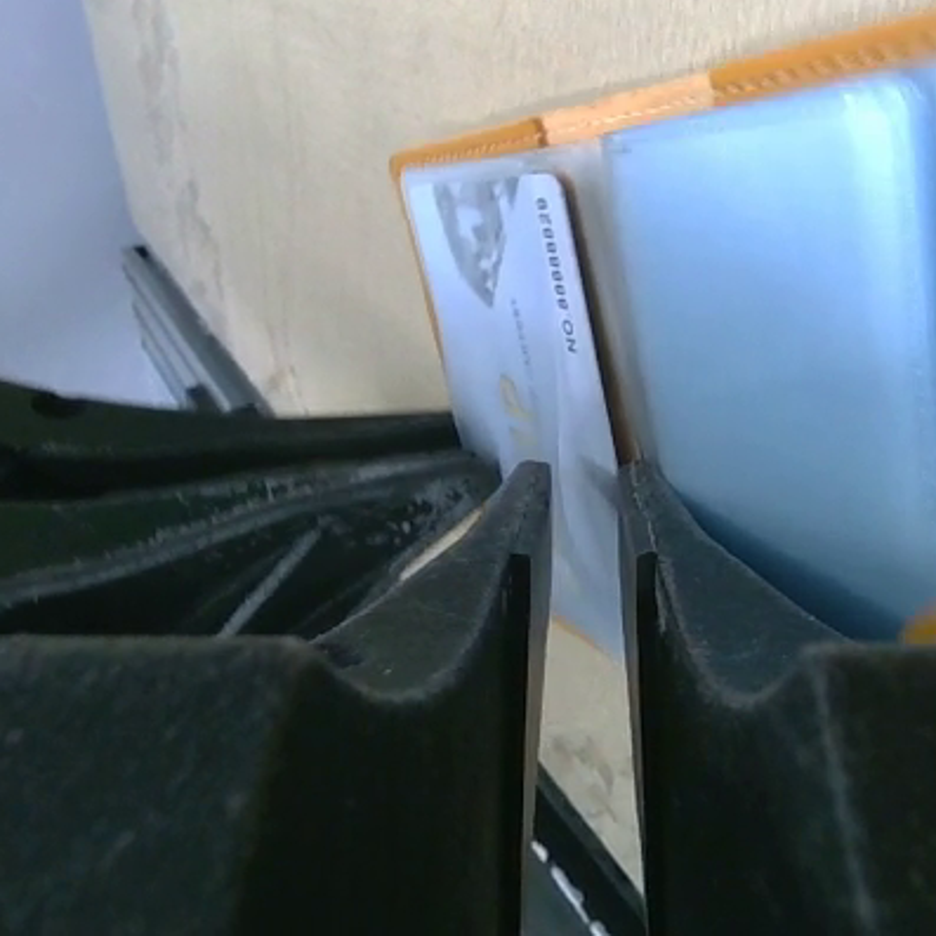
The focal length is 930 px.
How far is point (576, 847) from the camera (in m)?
0.239
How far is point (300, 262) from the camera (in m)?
0.304
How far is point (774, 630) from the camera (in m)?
0.080
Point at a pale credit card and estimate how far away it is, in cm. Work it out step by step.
Pixel: (493, 234)
Endpoints: (477, 163), (581, 630)
Apparent span = √((581 − 477)² + (630 − 163)²) = 478 px
Physical span ≈ 9.0 cm
Distance = focal length × physical span ÷ apparent span = 930 × 9.0 ÷ 478 = 17.5 cm
